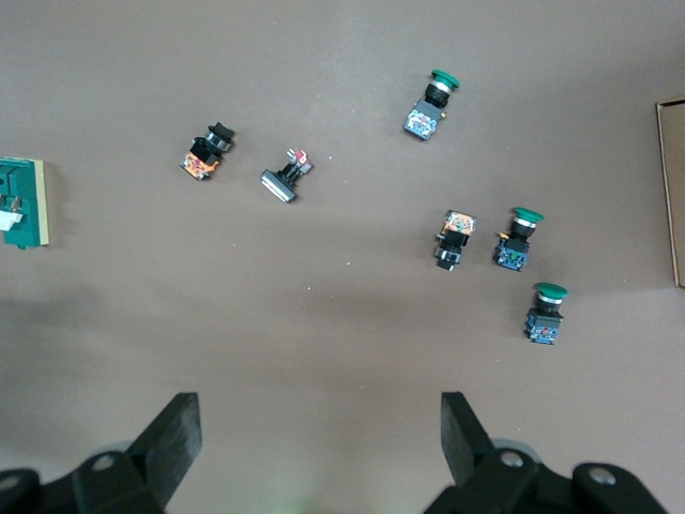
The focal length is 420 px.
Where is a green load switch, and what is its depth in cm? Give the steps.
Pixel: (23, 177)
Endpoints: (19, 159), (25, 247)
Size in the image = sqrt((25 - 19)**2 + (247 - 159)**2) = 88 px
Real size ~ 12.1 cm
Depth = focal length * real size / size in the image = 420 * 12.1 / 88 = 57.8 cm
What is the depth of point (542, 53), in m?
0.505
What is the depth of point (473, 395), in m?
0.611
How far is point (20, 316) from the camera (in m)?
0.636
